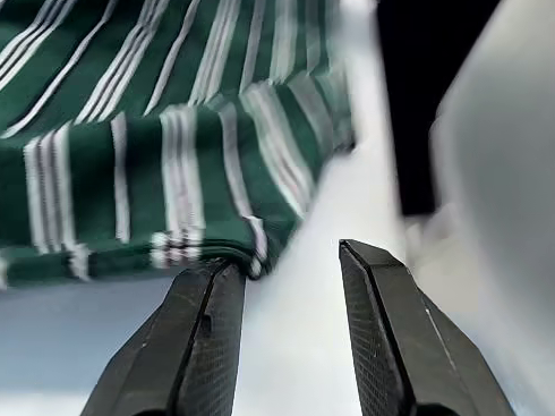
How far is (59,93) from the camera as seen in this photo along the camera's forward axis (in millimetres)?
194

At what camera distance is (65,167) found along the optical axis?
5.38 inches

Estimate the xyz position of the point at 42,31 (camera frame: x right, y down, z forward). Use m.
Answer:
(-0.146, -0.109, 0.220)

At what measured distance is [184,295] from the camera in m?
0.069

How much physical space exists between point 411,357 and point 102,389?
2.03 inches

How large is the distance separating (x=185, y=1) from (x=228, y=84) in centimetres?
9.4

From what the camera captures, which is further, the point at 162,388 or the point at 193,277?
the point at 193,277

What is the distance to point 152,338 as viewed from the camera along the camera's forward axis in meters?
0.060

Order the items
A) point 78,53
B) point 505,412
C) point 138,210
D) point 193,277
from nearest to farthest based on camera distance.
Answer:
point 505,412
point 193,277
point 138,210
point 78,53

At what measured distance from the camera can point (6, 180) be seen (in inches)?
5.10

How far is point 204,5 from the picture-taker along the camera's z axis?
28.4 cm

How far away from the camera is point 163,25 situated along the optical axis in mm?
257

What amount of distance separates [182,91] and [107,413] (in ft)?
0.674

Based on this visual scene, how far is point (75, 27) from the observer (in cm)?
23.0

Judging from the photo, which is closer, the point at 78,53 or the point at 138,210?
the point at 138,210

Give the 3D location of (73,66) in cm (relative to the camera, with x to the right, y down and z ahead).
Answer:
(-12.3, -8.4, 21.2)

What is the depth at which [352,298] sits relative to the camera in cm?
8.0

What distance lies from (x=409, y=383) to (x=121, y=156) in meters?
0.143

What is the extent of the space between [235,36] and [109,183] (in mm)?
178

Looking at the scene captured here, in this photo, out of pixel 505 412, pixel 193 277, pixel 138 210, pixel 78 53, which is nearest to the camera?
pixel 505 412

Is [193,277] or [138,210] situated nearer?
[193,277]

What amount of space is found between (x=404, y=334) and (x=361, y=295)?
1.5 cm

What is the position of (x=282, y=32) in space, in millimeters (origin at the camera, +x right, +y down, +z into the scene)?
(4, -143, 297)
